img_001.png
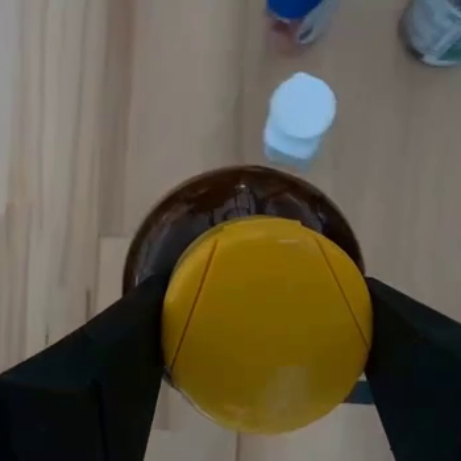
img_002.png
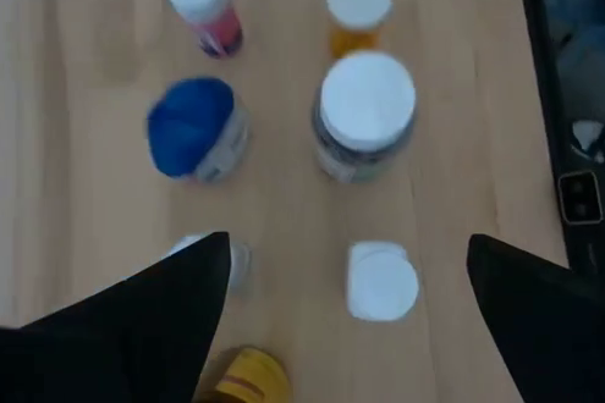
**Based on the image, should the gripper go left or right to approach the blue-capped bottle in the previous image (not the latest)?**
right

